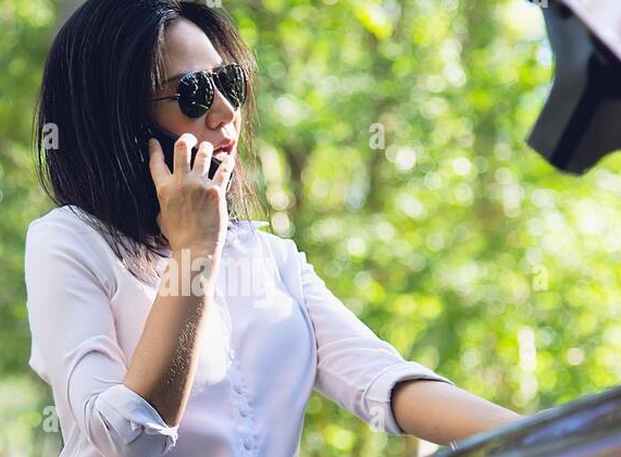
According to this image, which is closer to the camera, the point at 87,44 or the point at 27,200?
the point at 87,44

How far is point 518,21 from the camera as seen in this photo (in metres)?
17.0

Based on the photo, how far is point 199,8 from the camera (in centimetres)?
263

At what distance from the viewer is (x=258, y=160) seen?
10.2ft

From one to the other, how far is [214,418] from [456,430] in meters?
0.43

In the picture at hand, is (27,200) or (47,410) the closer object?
(47,410)

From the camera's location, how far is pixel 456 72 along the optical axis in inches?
611

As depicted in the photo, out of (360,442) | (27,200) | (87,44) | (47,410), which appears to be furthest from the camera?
(27,200)

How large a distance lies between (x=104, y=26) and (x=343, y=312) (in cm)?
67

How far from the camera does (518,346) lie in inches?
545

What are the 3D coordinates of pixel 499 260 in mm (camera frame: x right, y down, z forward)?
(1752, 303, 14003)

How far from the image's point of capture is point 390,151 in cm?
1551

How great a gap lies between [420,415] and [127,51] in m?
0.79

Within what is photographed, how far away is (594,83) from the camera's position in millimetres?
2402

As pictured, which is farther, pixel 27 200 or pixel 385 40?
pixel 27 200

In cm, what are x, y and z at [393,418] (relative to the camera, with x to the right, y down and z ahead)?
(14, 33, 259)

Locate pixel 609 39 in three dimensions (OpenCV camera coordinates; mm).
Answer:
(341, -214, 1751)

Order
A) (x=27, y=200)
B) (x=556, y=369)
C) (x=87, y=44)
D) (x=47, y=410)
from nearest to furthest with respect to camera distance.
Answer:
(x=87, y=44) → (x=47, y=410) → (x=556, y=369) → (x=27, y=200)

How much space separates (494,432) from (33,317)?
889 mm

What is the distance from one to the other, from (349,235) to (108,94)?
1235cm

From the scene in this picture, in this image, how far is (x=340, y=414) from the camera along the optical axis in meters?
16.1

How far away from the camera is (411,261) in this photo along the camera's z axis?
14.8 m

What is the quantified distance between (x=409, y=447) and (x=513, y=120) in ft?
13.7
